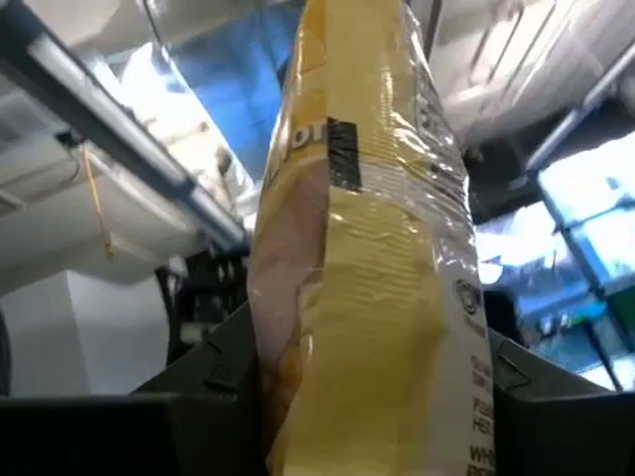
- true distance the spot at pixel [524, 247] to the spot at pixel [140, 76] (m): 4.08
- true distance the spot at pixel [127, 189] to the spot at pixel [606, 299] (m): 4.74
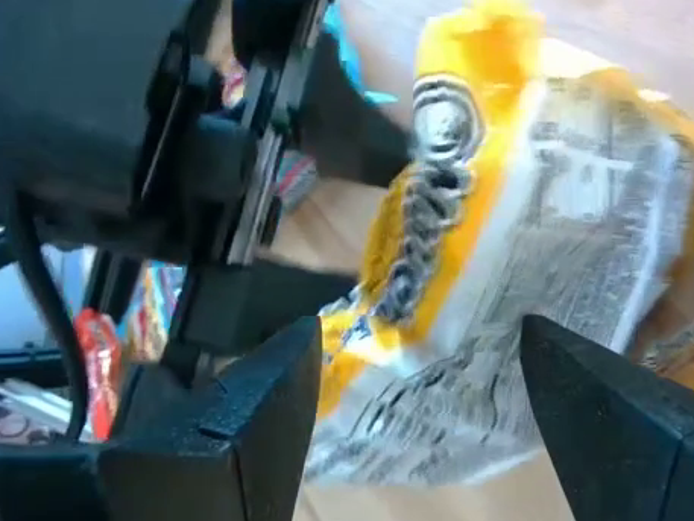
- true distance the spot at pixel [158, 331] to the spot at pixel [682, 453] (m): 0.36
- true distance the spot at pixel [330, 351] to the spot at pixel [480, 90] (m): 0.07
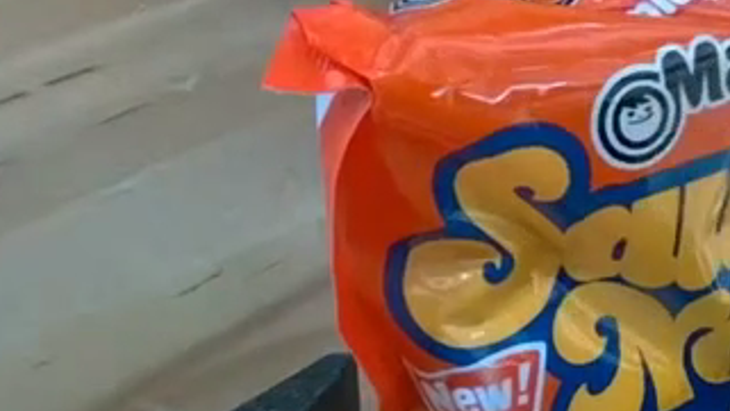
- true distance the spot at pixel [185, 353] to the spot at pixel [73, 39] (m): 0.05
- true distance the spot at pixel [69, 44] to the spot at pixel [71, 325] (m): 0.04
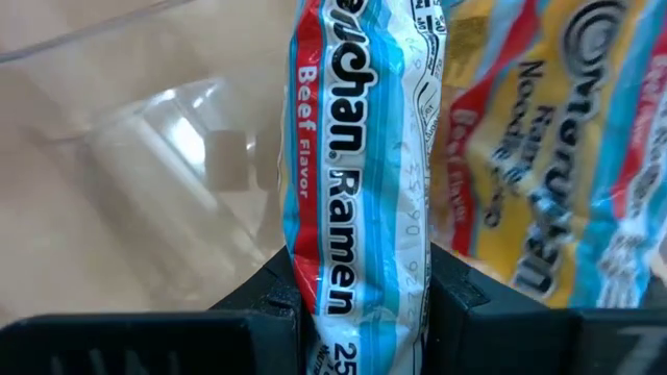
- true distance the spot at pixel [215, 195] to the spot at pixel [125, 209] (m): 0.05
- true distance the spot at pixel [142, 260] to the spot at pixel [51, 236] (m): 0.05
